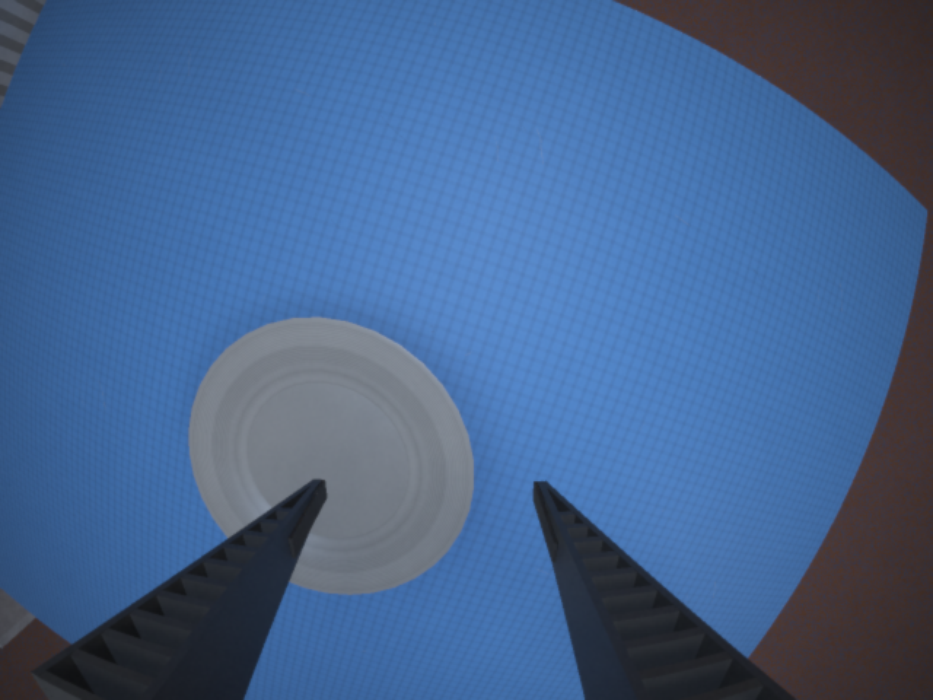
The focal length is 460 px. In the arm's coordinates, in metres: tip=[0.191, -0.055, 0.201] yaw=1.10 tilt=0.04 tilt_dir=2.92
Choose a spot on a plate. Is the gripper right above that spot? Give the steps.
Plate: pixel (340, 435)
Where the gripper would land: (444, 389)
Error right in the image ~ -0.073 m
Error up in the image ~ -0.036 m
Image right, in the arm's axes = (cos(yaw), sin(yaw)) = (cos(1.10), sin(1.10)) = (0.454, 0.891)
Image up, in the arm's axes = (-sin(yaw), cos(yaw)) = (-0.891, 0.454)
Move = error right * image right + error up * image up = -0.073 * (0.454, 0.891) + (-0.036) * (-0.891, 0.454) = (-0.001, -0.081) m
Goal = tip + move = (0.191, -0.055) + (-0.001, -0.081) = (0.190, -0.136) m
Length of the move = sqrt((-0.001)**2 + (-0.081)**2) = 0.081 m
Lined up (within 0.02 m)? 0.081 >= 0.02, so no
